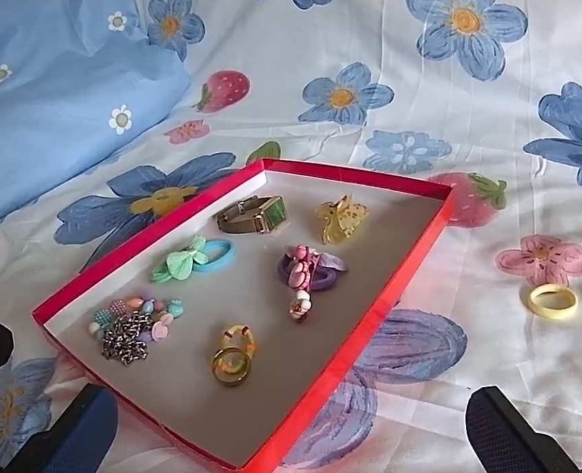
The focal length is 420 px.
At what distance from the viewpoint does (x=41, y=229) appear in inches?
18.29

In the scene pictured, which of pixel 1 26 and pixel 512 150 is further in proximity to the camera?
pixel 1 26

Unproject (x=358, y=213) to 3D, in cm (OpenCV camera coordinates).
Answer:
(5.5, -1.9, 34.0)

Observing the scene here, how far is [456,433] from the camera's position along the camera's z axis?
180mm

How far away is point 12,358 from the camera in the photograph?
0.910 ft

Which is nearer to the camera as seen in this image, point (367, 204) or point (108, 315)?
point (108, 315)

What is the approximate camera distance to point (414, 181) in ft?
1.186

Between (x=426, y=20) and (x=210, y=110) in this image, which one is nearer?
(x=426, y=20)

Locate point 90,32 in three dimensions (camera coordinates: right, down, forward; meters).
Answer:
(-0.429, -0.449, 0.756)

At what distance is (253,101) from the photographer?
703 mm

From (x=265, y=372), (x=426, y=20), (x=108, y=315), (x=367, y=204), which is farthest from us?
(x=426, y=20)

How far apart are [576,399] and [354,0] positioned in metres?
0.612

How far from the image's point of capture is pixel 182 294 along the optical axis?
0.306 metres

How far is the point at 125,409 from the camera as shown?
206 mm

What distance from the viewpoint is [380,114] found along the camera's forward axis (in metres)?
0.591

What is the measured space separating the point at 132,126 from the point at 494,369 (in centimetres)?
68.1

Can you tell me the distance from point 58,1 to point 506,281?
96.9 cm

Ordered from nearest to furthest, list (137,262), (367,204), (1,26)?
(137,262) → (367,204) → (1,26)

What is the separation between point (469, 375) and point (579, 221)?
24.0cm

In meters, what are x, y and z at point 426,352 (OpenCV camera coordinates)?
(0.080, 0.067, 0.230)

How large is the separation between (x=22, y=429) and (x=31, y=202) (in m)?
0.459

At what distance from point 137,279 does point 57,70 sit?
1.988 feet

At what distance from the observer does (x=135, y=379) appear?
23.7cm
